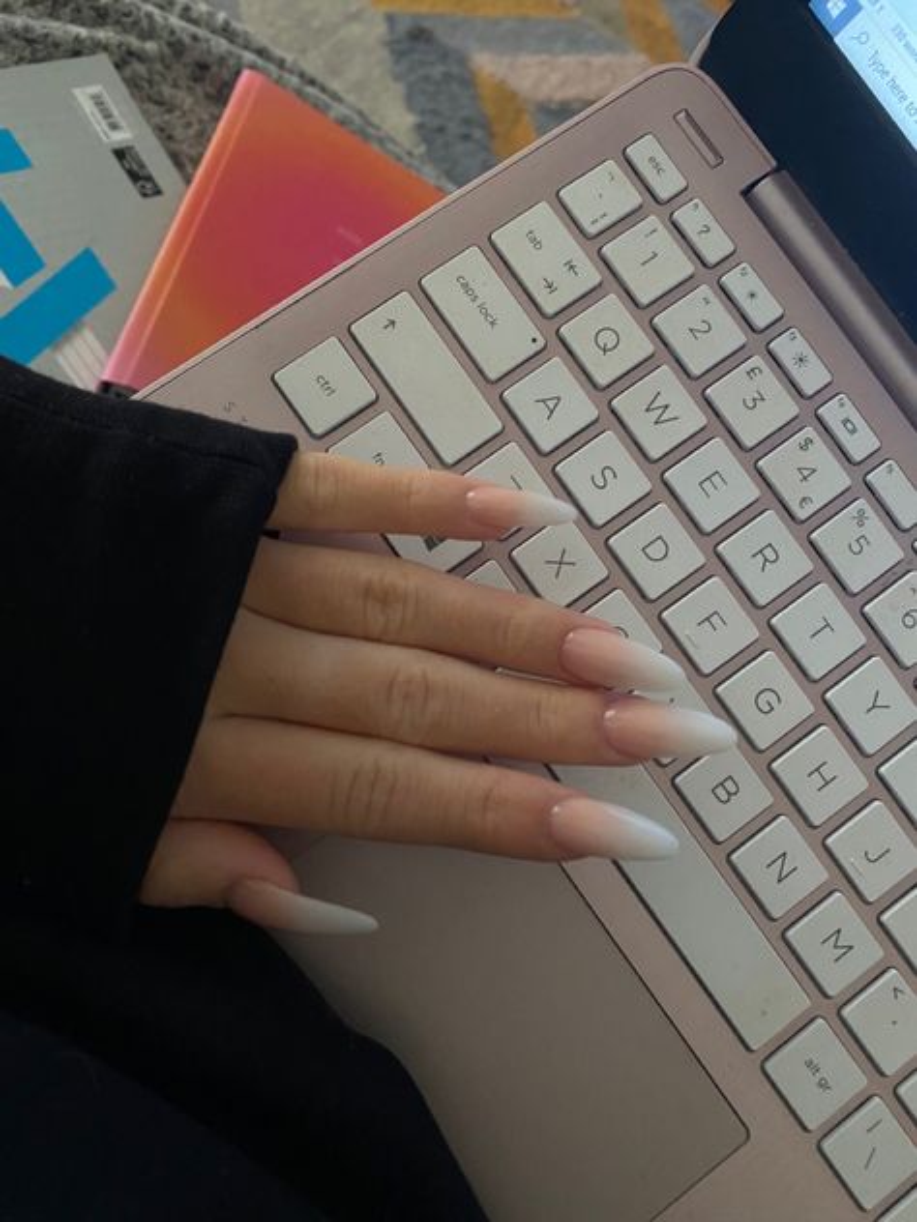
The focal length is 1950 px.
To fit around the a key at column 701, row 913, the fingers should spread 0.6 inches.
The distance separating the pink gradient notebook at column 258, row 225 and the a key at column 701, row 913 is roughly 8.4 inches.
